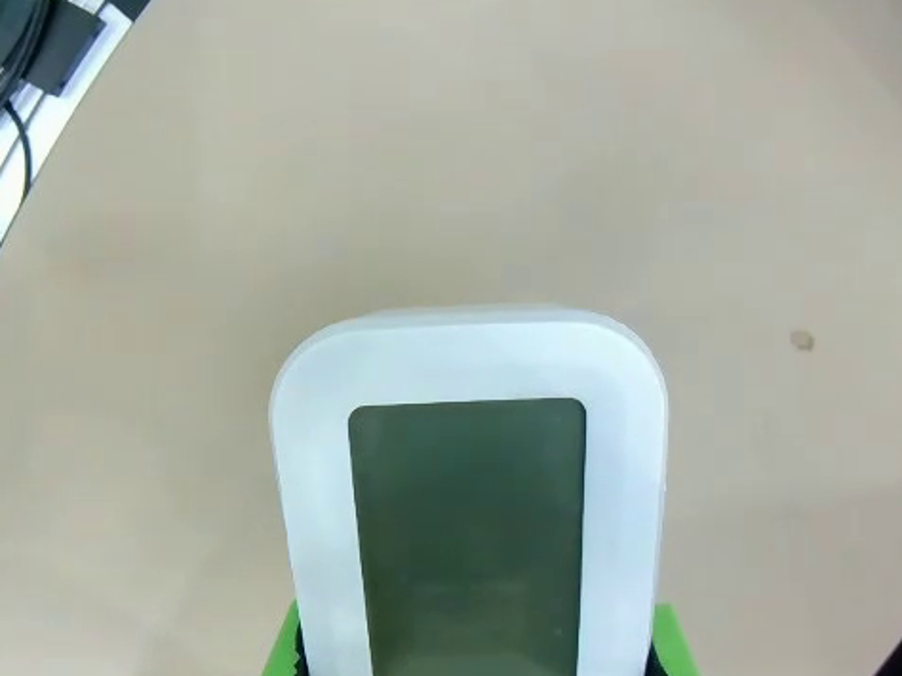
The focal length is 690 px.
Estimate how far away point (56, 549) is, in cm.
31.4
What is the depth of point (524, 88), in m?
0.28
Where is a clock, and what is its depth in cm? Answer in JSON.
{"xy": [467, 566], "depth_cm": 11.2}
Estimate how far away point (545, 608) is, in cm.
11.4
